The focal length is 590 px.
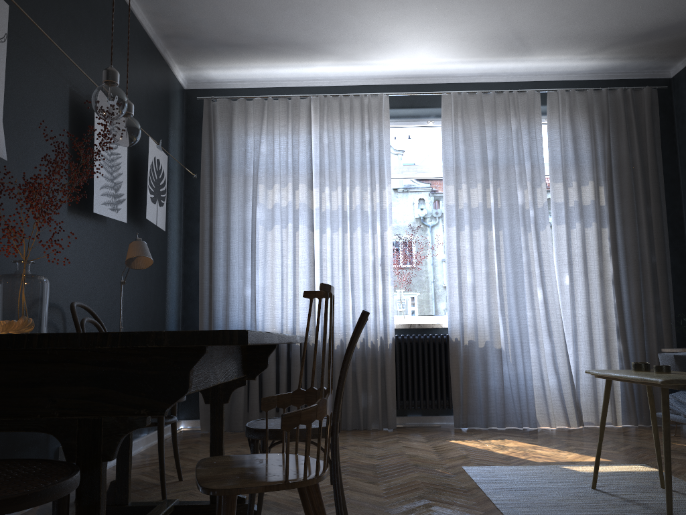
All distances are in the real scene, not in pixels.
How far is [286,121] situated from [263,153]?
336 mm

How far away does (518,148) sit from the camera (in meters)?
4.96

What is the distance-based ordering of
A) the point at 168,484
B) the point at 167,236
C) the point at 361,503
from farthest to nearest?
the point at 167,236 → the point at 168,484 → the point at 361,503

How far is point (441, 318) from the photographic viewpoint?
5181 mm

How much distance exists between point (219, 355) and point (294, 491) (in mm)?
1135

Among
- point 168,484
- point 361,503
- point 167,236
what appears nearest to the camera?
point 361,503

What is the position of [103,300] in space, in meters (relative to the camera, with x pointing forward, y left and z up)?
(3.47, 1.40, -0.19)

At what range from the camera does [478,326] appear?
476cm

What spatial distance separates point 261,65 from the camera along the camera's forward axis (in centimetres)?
496

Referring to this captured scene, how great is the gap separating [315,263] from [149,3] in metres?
2.23

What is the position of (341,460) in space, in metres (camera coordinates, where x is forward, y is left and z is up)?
(3.53, 0.01, -1.15)

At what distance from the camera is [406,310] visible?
4.98 m

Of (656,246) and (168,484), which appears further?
(656,246)

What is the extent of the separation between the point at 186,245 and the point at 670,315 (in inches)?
158

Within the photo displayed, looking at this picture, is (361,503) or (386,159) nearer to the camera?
(361,503)

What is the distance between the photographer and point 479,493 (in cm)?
270

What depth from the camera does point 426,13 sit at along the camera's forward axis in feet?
13.9

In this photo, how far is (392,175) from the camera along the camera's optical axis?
5345mm

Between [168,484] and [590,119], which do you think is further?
[590,119]

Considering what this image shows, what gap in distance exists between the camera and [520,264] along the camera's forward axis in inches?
189

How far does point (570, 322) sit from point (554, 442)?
1.17 metres

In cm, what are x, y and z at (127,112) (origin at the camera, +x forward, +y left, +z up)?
(219, 79, 57)

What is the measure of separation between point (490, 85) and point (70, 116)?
3.55 meters
